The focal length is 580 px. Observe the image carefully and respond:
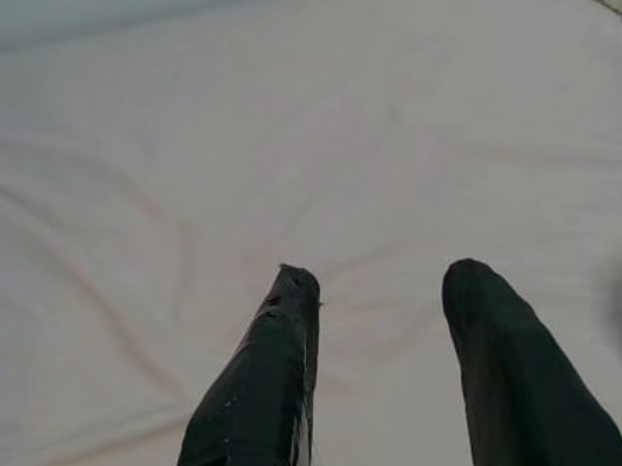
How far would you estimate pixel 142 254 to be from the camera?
0.545 meters

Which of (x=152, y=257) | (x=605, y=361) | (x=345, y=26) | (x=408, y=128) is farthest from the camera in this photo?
(x=345, y=26)

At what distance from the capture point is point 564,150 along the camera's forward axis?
55.7 cm

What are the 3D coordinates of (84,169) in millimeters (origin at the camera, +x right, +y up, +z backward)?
(-254, 71, -644)

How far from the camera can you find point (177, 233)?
55.8 centimetres

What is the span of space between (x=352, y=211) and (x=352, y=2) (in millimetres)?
430

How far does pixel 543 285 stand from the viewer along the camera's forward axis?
0.461 meters

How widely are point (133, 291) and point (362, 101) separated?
331 millimetres

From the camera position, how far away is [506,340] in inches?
3.04

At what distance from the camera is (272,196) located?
0.576 m

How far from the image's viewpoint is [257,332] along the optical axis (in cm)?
8.1

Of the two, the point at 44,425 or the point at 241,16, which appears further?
the point at 241,16

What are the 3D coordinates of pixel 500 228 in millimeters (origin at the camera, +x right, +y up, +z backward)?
(168, 4, -506)

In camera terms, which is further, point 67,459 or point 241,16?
point 241,16

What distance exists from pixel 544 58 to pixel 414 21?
19.2 centimetres

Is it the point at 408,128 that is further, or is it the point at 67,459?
the point at 408,128

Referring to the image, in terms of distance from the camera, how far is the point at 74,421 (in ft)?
1.453

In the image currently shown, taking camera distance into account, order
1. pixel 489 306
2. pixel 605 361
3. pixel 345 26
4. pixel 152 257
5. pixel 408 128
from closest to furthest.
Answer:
pixel 489 306 → pixel 605 361 → pixel 152 257 → pixel 408 128 → pixel 345 26

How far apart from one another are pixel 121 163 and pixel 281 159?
0.598ft

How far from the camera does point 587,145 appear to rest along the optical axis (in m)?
0.558

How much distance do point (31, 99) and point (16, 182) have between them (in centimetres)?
19.0

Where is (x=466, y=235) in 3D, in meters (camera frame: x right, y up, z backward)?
(0.138, -0.003, -0.507)

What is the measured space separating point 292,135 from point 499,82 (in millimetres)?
243
